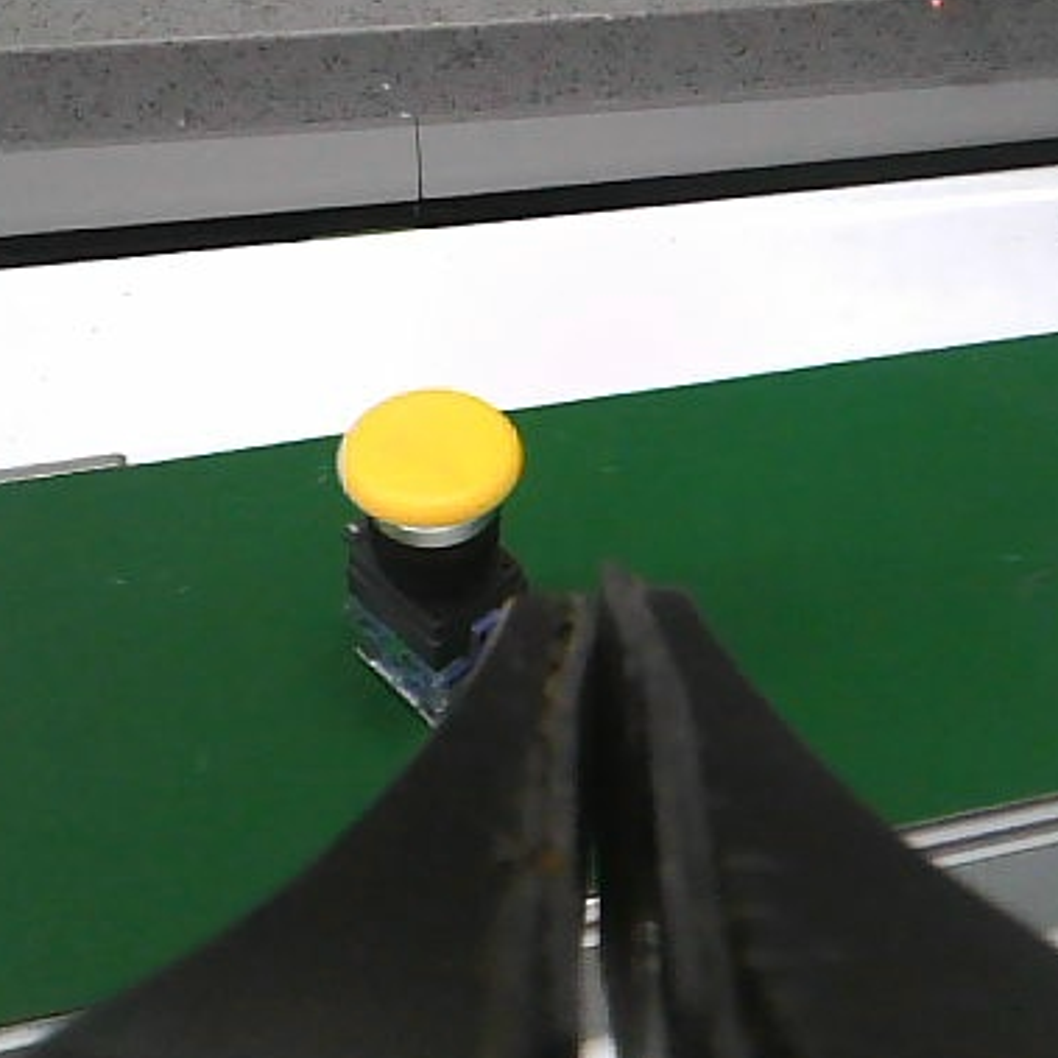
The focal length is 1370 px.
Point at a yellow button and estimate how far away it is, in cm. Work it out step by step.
Position in the image: (434, 459)
Endpoints: (339, 459), (520, 459)
Size in pixels = 520 - 339 = 181 px
Physical size ≈ 3.7 cm
Distance from the camera = focal length × physical size / size in pixels = 1370 × 3.7 / 181 = 28.0 cm
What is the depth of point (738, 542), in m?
0.368
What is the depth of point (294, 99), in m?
0.522
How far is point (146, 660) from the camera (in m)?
0.333
